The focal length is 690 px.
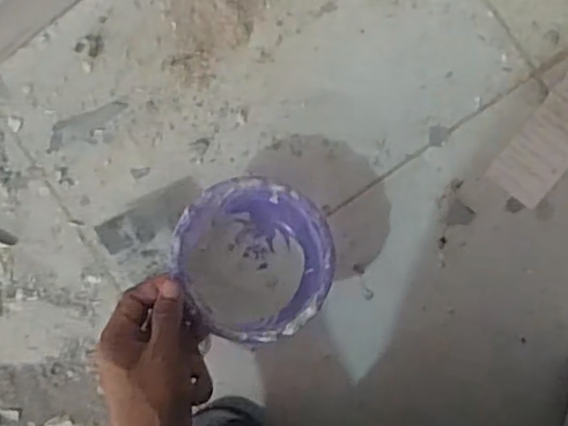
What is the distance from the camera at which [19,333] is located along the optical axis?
0.641m

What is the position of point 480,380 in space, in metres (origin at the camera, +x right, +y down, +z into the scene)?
(0.165, 0.140, 0.575)

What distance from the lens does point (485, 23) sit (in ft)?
1.869

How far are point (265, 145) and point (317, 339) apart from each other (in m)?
0.176

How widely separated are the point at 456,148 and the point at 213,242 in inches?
8.73

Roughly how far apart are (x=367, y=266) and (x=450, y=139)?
0.129 metres

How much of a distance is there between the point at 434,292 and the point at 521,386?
0.104 meters

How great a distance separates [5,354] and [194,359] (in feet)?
0.709

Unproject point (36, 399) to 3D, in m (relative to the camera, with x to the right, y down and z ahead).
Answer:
(-0.231, 0.174, 0.644)

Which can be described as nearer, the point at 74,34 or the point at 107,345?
the point at 107,345

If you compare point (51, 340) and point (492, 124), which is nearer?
point (492, 124)

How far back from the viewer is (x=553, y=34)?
1.844 ft

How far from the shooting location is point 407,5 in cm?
57.6

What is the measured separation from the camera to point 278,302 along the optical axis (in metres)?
0.595

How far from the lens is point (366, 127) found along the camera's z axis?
585mm

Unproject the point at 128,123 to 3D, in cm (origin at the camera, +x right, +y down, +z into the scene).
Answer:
(-13.8, -8.0, 61.5)

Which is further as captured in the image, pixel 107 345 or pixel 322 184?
pixel 322 184

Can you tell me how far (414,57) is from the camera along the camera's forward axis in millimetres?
578

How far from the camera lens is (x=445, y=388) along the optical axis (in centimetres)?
57.9

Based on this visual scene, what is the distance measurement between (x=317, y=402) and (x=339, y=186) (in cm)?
18.7

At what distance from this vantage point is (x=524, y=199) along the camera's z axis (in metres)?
0.571
